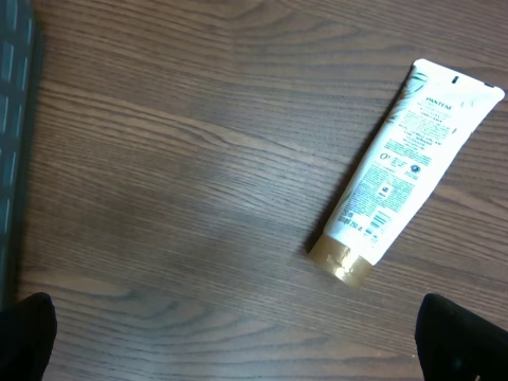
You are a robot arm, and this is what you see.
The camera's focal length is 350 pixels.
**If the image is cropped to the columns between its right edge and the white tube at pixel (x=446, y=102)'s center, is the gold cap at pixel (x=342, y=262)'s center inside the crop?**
no

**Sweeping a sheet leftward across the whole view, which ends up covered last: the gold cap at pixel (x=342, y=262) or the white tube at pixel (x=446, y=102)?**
the gold cap

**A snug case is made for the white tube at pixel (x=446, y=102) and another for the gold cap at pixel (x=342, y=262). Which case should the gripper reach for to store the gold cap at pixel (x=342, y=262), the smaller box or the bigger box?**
the smaller box

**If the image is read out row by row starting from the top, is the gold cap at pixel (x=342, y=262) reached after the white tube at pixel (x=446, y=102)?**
yes

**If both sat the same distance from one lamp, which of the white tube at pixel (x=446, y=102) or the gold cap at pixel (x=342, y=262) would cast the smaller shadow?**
the gold cap

